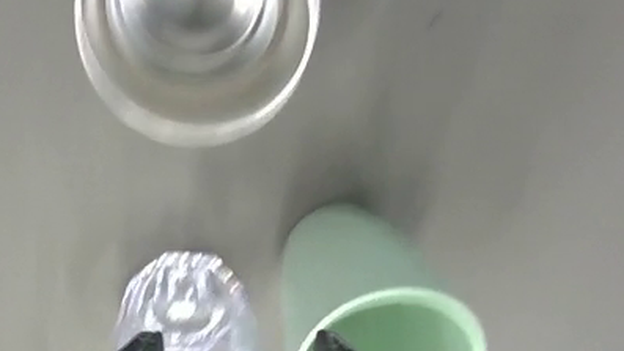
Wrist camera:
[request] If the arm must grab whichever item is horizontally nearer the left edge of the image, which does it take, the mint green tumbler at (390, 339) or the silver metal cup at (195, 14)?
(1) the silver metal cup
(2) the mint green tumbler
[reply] (1)
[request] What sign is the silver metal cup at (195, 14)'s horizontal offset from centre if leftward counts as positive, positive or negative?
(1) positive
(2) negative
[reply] (1)
